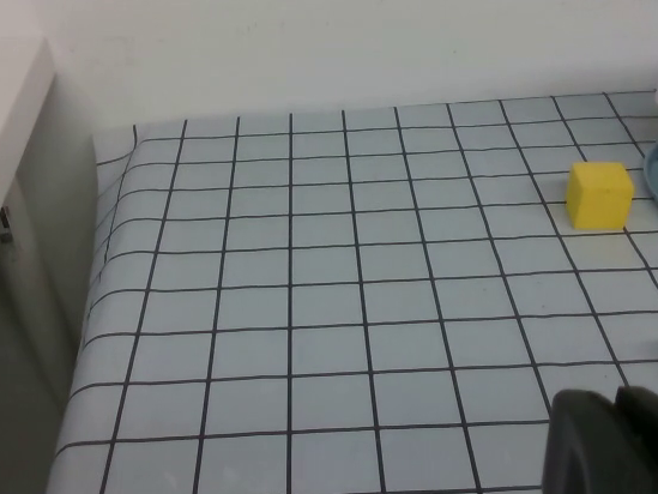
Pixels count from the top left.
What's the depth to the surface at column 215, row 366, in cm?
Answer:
Approx. 47.6 centimetres.
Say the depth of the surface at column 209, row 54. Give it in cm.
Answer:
Approx. 71.4 centimetres.
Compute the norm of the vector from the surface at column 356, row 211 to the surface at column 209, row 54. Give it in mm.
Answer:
Approx. 234 millimetres.
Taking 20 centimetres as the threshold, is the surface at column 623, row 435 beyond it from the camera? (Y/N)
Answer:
N.
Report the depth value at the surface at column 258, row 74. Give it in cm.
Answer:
Approx. 73.1 centimetres.
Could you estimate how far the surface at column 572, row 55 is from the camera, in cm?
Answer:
Approx. 74.8 centimetres.
